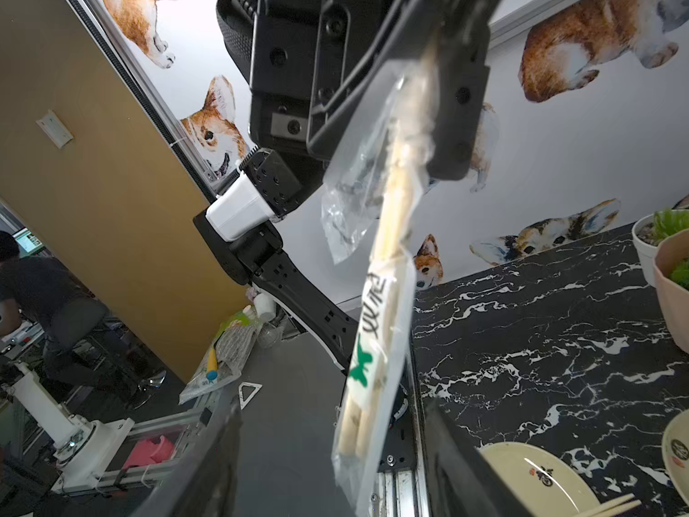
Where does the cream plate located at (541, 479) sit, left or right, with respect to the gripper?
It's right for the cream plate located at (541, 479).
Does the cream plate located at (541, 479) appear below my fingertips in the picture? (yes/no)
Yes.
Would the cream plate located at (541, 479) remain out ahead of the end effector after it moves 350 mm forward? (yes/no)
no
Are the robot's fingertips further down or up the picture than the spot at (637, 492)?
The robot's fingertips are further up in the picture.
